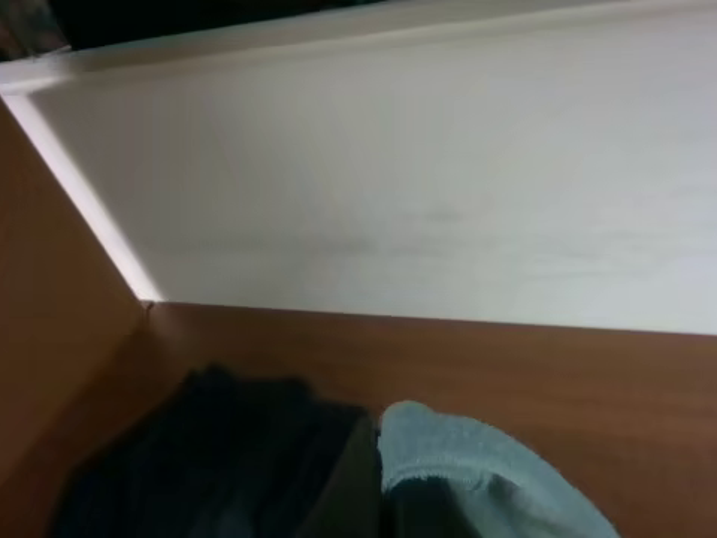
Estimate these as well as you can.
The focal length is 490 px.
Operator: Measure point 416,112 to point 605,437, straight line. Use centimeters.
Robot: 38.5 cm
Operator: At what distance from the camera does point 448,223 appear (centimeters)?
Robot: 55.6 cm
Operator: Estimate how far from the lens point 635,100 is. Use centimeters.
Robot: 40.8 cm
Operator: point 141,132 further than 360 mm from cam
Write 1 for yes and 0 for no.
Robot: 1
